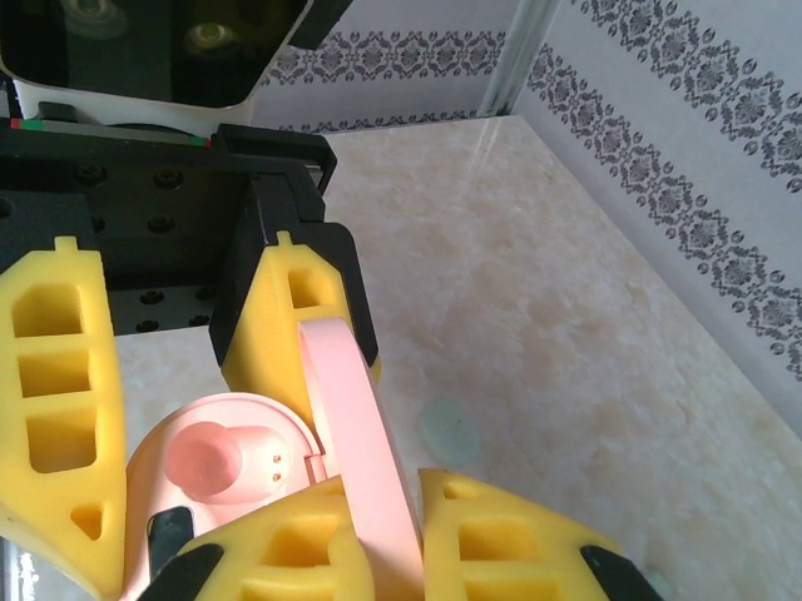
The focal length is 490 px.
Which way and how far, horizontally and vertically, to line the fingers up with the lid at (356, 462)? Tell me briefly. Translate 1 cm to the left and 2 cm up.
From the camera, how far is the lid at (356, 462)? Tell me briefly. I'd say 7 cm.
